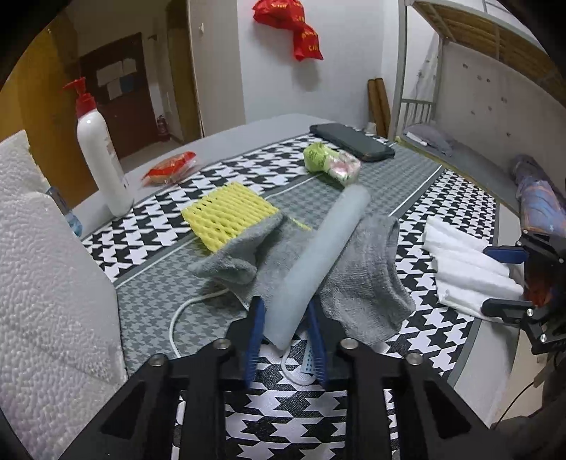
I need to know: is point [176, 211] nearer the camera than point [339, 72] is?
A) No
B) Yes
B
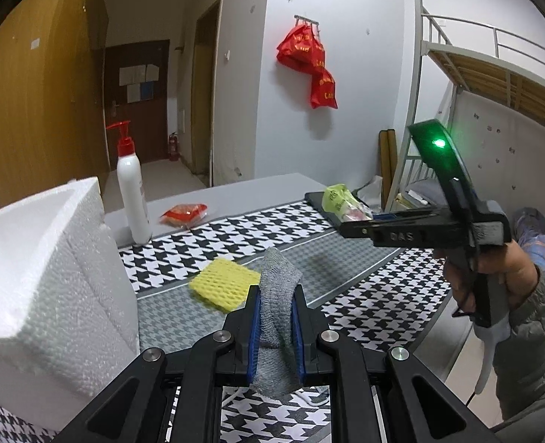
I need to know: is point [405, 83] nearer the camera than point [270, 425] is?
A) No
B) Yes
A
